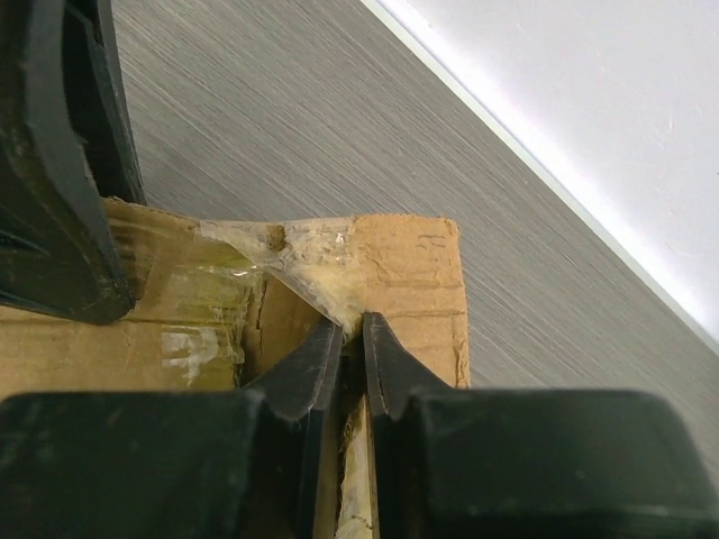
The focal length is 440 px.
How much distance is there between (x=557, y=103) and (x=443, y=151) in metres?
0.129

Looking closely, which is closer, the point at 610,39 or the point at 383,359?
the point at 383,359

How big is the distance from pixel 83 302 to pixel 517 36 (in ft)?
1.400

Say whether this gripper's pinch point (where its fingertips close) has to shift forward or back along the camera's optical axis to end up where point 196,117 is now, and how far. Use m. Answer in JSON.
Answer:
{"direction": "forward", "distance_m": 0.167}

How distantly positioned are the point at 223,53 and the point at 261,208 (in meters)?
0.125

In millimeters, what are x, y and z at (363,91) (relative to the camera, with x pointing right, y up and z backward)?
(2, 159, -393)

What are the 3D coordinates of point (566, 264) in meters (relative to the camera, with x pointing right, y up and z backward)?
(0.226, 0.005, -0.482)

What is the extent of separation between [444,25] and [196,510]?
483mm

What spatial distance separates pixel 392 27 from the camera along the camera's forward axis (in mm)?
425

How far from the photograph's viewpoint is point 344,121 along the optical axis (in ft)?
1.238

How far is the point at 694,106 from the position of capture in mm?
381

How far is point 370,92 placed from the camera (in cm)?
39.6

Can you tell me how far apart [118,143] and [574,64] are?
0.417 meters

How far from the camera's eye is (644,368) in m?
0.514

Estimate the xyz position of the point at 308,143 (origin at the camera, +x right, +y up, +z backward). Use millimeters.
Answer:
(-43, 102, -356)

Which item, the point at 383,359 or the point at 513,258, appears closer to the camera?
the point at 383,359

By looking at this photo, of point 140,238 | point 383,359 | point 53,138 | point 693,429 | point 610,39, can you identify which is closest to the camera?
point 53,138

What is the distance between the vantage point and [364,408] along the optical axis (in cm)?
12.4

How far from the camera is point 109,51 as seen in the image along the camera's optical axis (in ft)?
0.319

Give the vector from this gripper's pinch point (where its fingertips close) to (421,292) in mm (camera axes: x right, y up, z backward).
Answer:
(25, 9, -13)

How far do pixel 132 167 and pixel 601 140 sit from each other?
46.3cm

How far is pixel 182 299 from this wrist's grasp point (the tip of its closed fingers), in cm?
5.5

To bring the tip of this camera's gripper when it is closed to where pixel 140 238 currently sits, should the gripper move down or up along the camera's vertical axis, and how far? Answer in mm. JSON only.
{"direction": "up", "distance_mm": 26}

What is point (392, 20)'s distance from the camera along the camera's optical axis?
427 millimetres

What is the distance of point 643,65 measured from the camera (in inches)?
14.74

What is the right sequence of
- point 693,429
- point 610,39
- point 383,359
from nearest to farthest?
1. point 383,359
2. point 610,39
3. point 693,429

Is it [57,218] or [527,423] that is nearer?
[527,423]
